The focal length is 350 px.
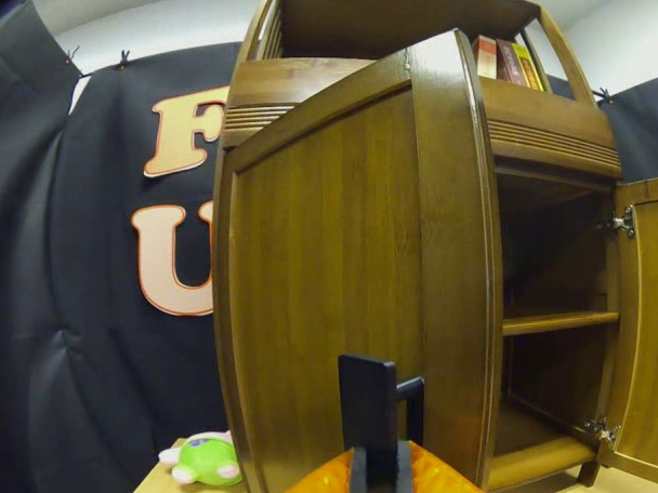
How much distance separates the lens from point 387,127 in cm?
19.0

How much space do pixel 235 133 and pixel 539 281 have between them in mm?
645

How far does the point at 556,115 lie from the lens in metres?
0.414

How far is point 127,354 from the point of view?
87.2 centimetres

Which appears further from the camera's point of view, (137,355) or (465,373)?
(137,355)

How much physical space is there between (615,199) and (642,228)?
0.234 feet

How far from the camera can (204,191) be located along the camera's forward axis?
3.020ft

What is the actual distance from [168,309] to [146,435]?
51.2cm

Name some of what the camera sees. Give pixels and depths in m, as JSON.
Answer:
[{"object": "small green plush toy", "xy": [207, 462], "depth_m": 0.552}, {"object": "double-door shoe cabinet", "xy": [551, 254], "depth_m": 0.591}]

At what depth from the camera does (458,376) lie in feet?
0.423

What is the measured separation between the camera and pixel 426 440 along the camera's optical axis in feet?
0.435

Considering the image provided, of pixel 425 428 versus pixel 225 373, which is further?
pixel 225 373

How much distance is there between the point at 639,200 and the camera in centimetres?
37.4

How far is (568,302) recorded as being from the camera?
523 mm

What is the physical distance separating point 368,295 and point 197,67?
1.224 metres

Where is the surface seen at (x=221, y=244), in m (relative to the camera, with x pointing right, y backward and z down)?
(-0.116, -0.360, -0.004)

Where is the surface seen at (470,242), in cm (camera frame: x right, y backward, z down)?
(5.8, -13.5, -0.3)

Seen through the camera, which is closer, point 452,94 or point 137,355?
point 452,94
